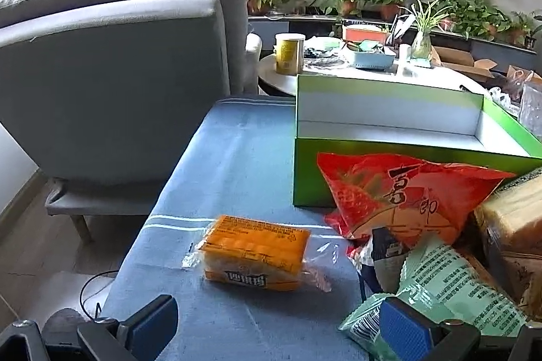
Q: If someone named the wrong side of the pale green packet at pixel (441, 284) for the orange packet at pixel (257, 252) from the camera's view, which side would a correction say: left or right?
A: left
Q: Which side of the orange packet at pixel (257, 252), right or left in the camera view, faces away from the pale green packet at pixel (441, 284)?
A: left
